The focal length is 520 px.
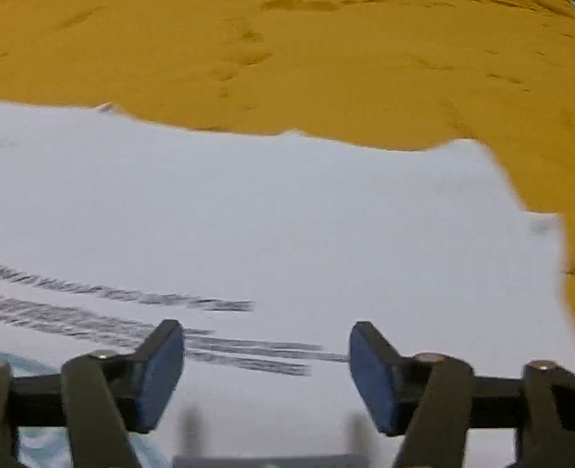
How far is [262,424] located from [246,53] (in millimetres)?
472

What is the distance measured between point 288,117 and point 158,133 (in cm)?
11.6

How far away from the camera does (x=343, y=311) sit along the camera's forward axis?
11.04 inches

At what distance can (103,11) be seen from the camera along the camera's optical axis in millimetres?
725

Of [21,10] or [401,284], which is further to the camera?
[21,10]

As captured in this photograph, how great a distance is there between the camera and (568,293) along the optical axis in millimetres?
296

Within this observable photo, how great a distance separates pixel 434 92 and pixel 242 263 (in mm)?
328

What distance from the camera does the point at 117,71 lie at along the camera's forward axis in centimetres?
52.1

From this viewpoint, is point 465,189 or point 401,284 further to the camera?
point 465,189

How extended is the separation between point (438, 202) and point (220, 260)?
165mm

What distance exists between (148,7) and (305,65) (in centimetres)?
35.5

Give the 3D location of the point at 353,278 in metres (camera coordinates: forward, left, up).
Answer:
(0.301, -0.039, -0.026)

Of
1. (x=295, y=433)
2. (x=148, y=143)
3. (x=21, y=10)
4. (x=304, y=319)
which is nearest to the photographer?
(x=295, y=433)

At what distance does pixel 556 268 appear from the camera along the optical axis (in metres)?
0.308

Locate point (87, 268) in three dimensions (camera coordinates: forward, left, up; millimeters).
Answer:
(290, 117, -21)

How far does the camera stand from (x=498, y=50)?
68.3 cm

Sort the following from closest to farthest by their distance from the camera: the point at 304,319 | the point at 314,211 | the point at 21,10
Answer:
1. the point at 304,319
2. the point at 314,211
3. the point at 21,10

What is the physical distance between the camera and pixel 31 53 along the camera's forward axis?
557 mm

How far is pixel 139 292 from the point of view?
279mm

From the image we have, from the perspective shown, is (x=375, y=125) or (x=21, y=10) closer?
(x=375, y=125)

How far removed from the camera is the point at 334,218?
34.6cm

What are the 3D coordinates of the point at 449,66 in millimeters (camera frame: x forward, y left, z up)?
(600, -202, 205)

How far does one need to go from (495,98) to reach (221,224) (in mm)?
362
